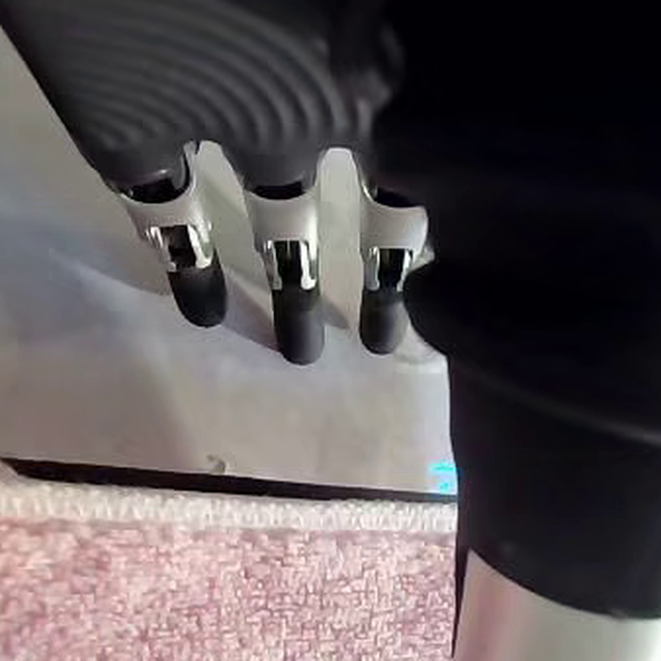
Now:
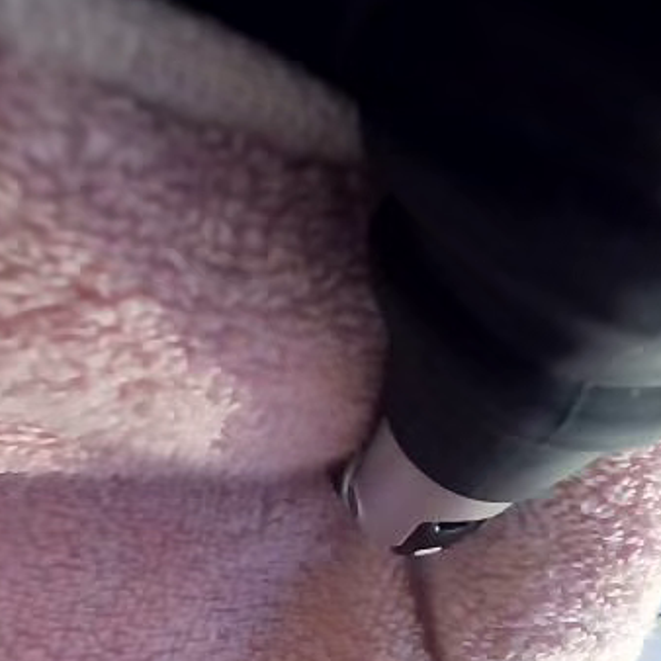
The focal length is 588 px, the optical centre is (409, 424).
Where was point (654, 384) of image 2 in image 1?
moved
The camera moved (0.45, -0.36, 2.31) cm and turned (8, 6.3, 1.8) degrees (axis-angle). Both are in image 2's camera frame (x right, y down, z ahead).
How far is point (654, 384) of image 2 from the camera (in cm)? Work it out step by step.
Same point in image 1: it moved, so can't triangulate
Depth by eye ≈ 7.4 cm
